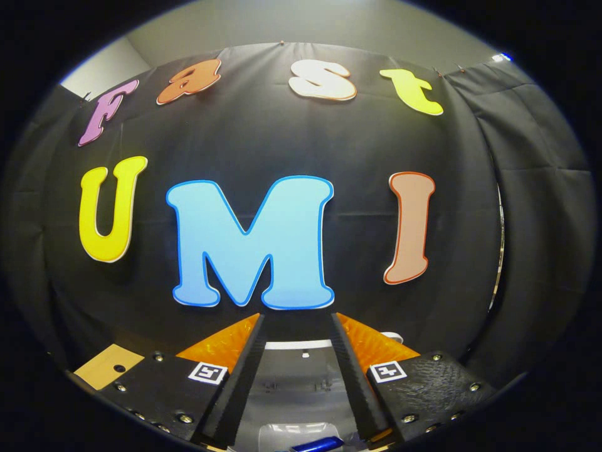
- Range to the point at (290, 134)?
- 0.384 m
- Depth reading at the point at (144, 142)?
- 0.337 m
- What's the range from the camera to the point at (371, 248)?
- 0.399 m
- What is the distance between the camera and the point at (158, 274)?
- 0.349 m
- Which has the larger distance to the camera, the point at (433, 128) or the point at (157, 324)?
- the point at (433, 128)
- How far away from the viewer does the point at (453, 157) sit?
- 0.430 m
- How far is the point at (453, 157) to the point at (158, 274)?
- 0.850 m
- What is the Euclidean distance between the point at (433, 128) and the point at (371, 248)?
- 0.455 m
